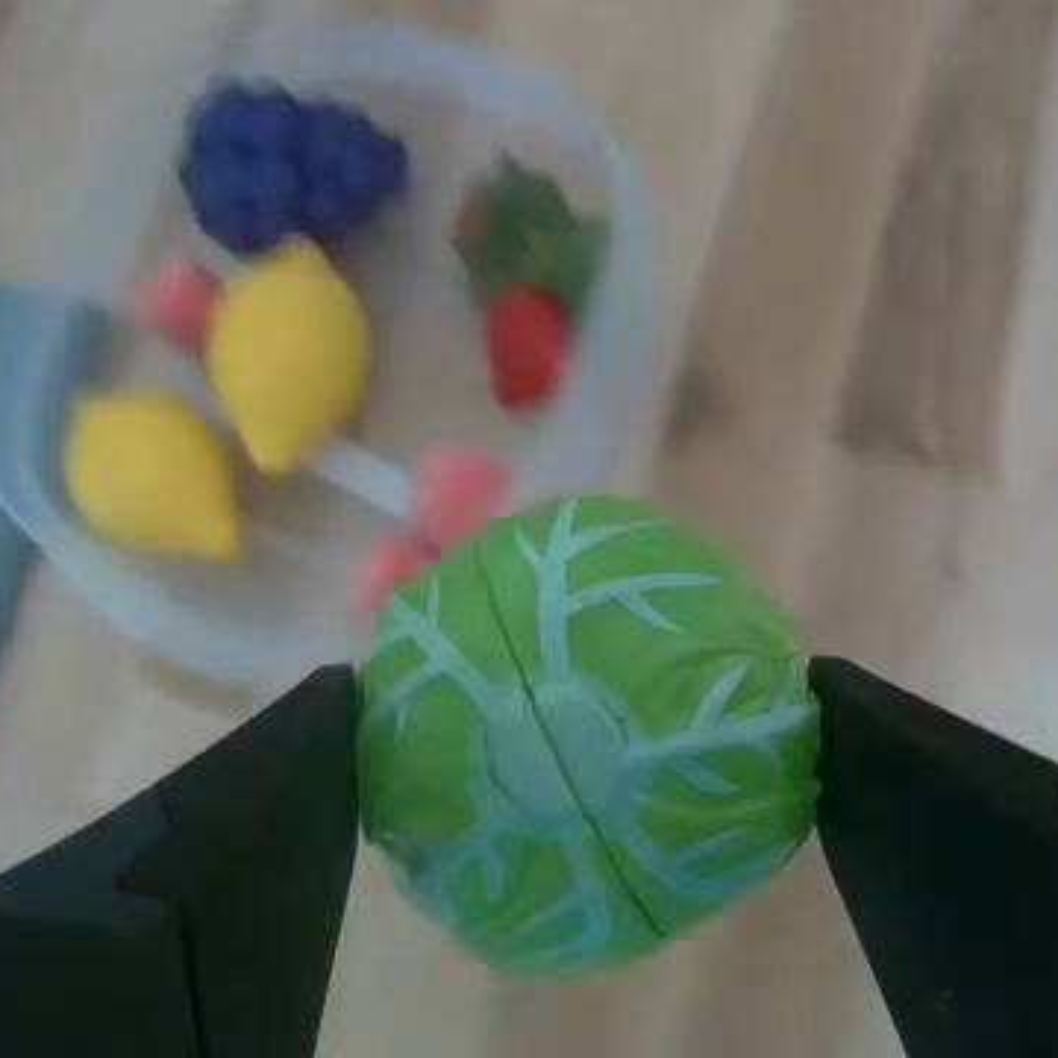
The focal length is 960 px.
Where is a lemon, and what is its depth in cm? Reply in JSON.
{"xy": [145, 454], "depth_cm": 25.5}
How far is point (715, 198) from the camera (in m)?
0.269
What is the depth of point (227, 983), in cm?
6.7
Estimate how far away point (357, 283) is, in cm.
29.3
